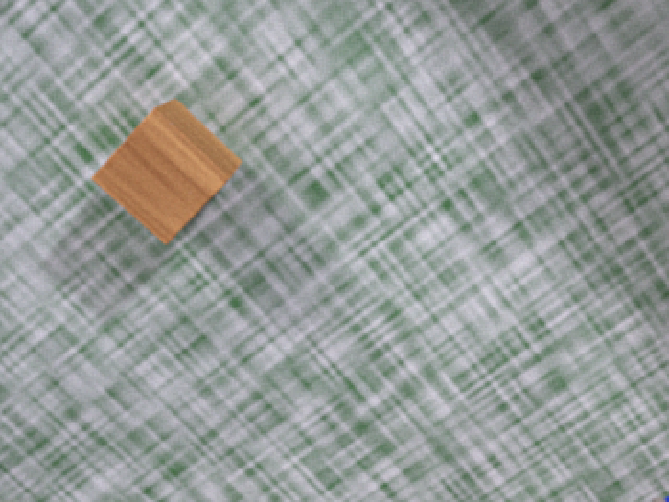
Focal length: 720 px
Q: I'm checking: pixel 342,104 further than 10 cm from the camera? Answer in JSON.
A: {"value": true}
Q: Which is nearer in depth, the block at 167,169 or pixel 466,334? Answer in JSON.
A: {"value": "block at 167,169"}
Q: How far do you reckon pixel 263,27 is from the block at 167,169, in cm? Roughly is fine. Answer in JSON.
A: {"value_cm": 8}
Q: What's the camera depth reading for pixel 378,165, in cm? Roughly is fine. Answer in JSON.
A: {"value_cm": 36}
Q: Looking at this photo, what's the depth of pixel 666,307, in cm? Roughly is fine. Answer in JSON.
A: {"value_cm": 38}
Q: Estimate the camera's range to pixel 263,299. (Unit: cm) Roughly is fine. Answer in JSON.
A: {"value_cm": 38}
Q: Report the point-to-point distance between pixel 666,307 and pixel 342,104. (Unit: cm) Roughly is fine. Answer in JSON.
A: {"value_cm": 20}
Q: I'd like to know the distance between pixel 660,2 and pixel 466,334. (Unit: cm) Roughly is fine. Answer in JSON.
A: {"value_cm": 19}
